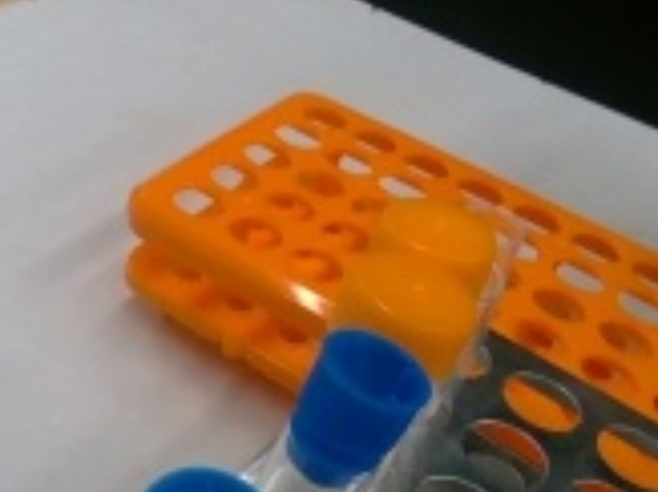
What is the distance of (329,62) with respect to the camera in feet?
1.73

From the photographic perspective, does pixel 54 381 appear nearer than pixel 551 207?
Yes

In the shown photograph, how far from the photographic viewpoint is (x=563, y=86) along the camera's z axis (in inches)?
47.60

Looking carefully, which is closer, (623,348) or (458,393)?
(458,393)

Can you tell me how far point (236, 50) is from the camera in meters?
0.51

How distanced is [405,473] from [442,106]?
35.6cm

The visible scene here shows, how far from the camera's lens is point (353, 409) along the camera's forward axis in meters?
0.12

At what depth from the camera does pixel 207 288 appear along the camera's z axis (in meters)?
0.29

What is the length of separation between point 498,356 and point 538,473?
36 millimetres

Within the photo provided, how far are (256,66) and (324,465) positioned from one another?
0.40 meters

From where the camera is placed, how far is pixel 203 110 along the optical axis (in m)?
0.44

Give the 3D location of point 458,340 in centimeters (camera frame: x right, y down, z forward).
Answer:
(1.9, 1.4, 13.4)

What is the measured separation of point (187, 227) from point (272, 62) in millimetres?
252

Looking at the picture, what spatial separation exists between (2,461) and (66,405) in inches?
1.19

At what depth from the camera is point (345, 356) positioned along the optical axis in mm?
127

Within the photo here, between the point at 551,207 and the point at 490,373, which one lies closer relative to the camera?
the point at 490,373

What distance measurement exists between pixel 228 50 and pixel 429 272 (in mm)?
391

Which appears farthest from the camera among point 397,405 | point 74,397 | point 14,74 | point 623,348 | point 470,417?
point 14,74

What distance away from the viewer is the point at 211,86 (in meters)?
0.47

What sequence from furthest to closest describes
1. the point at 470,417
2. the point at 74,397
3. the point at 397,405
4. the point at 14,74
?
the point at 14,74 > the point at 74,397 > the point at 470,417 > the point at 397,405

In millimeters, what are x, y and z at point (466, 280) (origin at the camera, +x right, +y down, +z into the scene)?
(21, 6, 145)

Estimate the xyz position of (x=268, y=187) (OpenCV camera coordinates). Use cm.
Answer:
(-2.2, -2.0, 30.8)

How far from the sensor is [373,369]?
0.12 m
